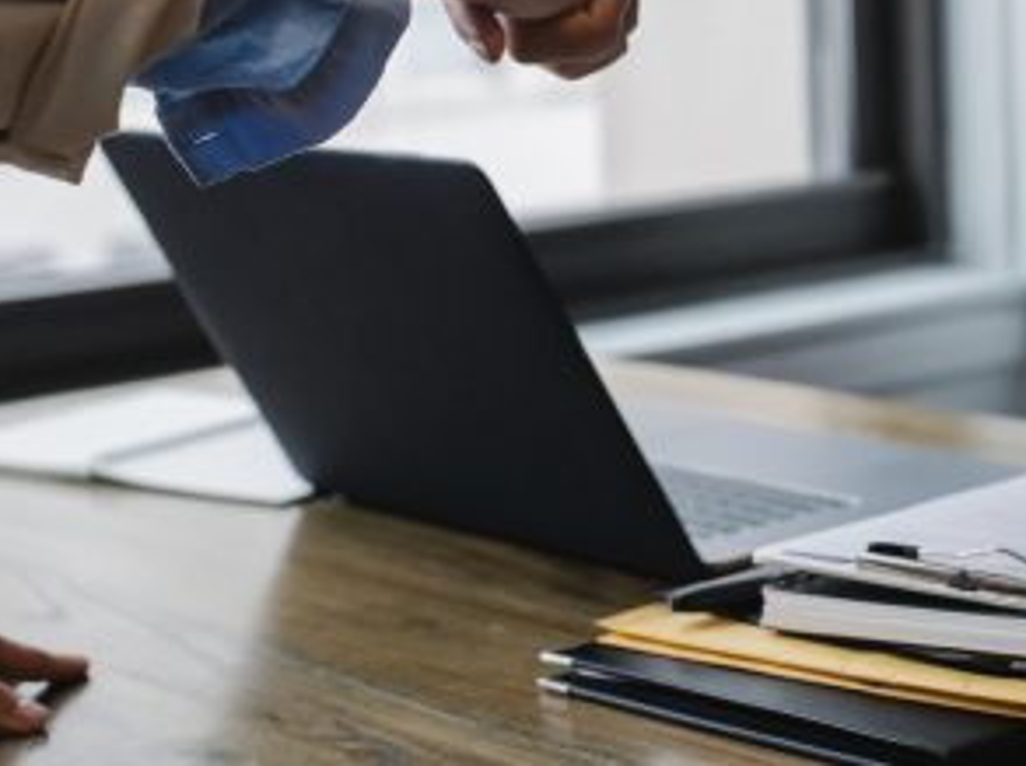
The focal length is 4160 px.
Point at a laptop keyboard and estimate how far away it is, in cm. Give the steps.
Pixel: (737, 501)
Edges: (667, 494), (849, 508)
Apparent size = √((849 − 667)² + (508 − 494)²) = 183 px
Actual size ≈ 9.2 cm
Distance = focal length × actual size ÷ apparent size = 4160 × 9.2 ÷ 183 = 209.1 cm
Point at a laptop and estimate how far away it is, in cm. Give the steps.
Pixel: (477, 372)
Edges: (106, 148), (996, 477)
Apparent size = √((996 − 106)² + (477 − 148)²) = 949 px
Actual size ≈ 46.2 cm
Distance = focal length × actual size ÷ apparent size = 4160 × 46.2 ÷ 949 = 202.5 cm
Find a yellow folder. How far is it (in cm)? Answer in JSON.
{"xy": [971, 687], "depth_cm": 168.2}
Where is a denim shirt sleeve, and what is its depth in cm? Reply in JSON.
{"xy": [288, 5], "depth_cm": 176.9}
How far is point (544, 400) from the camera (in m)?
1.93
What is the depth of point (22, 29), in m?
1.64
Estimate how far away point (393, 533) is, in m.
2.09
